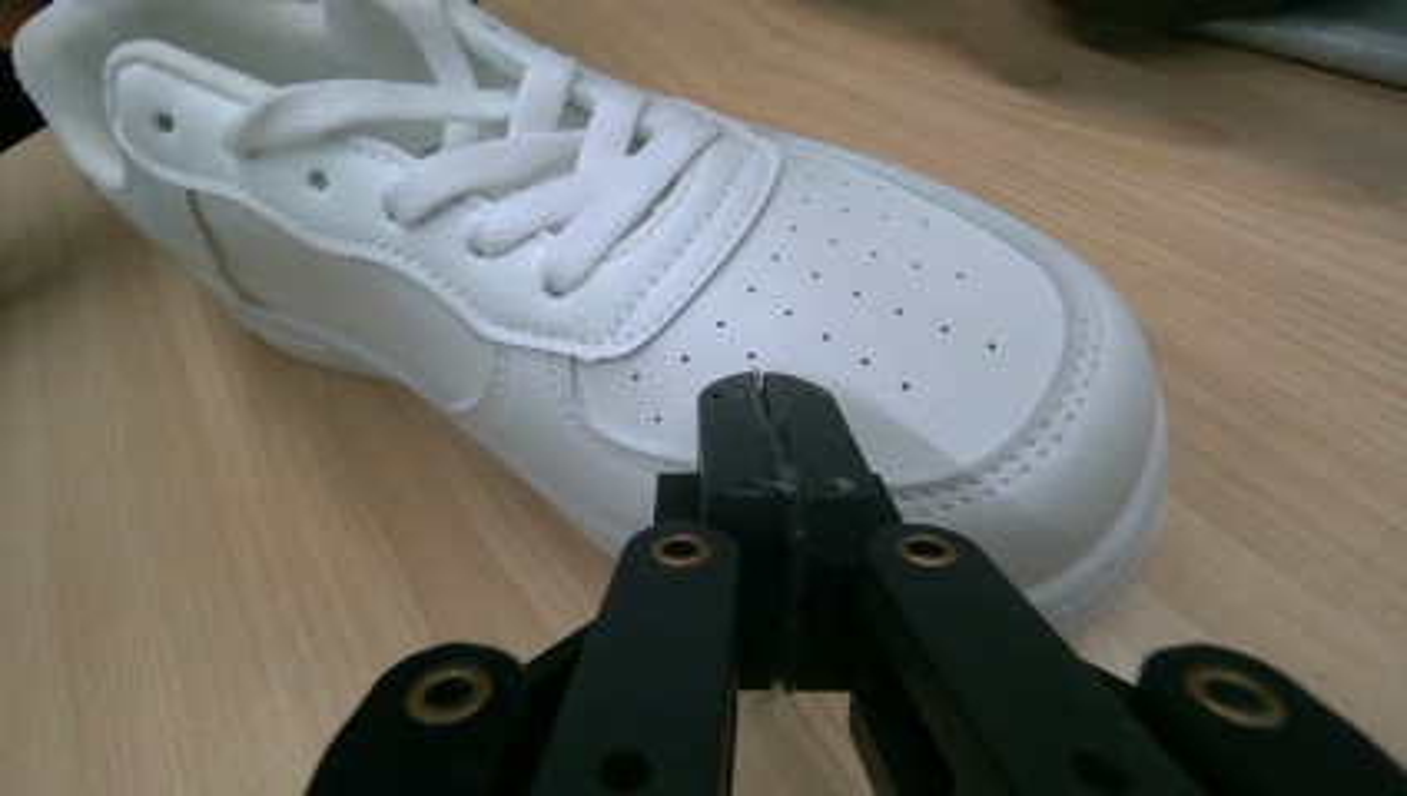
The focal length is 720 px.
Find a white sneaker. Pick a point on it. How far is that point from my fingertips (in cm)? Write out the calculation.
Where the fingertips would meet: at (758, 439), depth ~ 11.2 cm
White sneaker: at (496, 230), depth ~ 13.3 cm
Ahead = object depth - fingertip depth = 13.3 - 11.2 = 2.1 cm
Right of the fingertips ~ -4.7 cm
Down from the fingertips ~ -3.7 cm
Straight-line distance = sqrt(ahead**2 + right**2 + down**2) = sqrt(2.1**2 + (-4.7)**2 + (-3.7)**2) = 6.3 cm
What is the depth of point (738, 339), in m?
0.12
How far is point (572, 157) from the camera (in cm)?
15.4
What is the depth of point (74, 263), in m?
0.31
